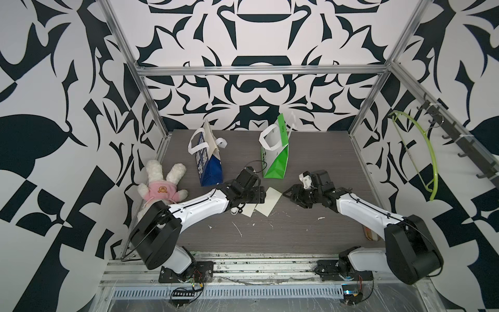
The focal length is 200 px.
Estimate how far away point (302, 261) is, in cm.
79.0
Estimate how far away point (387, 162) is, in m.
0.962
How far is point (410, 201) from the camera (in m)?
0.745
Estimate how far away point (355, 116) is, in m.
1.187
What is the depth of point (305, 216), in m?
0.890
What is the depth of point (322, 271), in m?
0.749
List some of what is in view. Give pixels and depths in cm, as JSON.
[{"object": "green hose loop", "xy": [427, 188], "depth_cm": 71.0}]
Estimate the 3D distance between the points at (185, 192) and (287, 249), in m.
0.523
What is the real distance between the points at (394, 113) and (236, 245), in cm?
92.4
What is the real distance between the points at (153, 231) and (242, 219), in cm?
52.4
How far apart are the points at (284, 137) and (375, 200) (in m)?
0.575
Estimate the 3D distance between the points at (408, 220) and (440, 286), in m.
0.542
